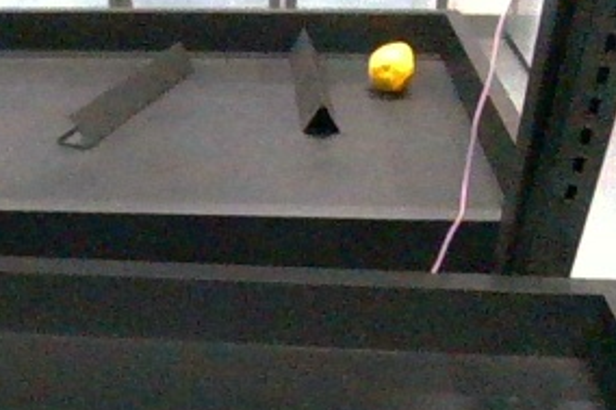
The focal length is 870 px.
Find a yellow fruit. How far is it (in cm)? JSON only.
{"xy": [389, 66], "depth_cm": 130.0}
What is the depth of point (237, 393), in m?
0.739
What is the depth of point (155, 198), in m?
1.034
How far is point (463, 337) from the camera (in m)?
0.779
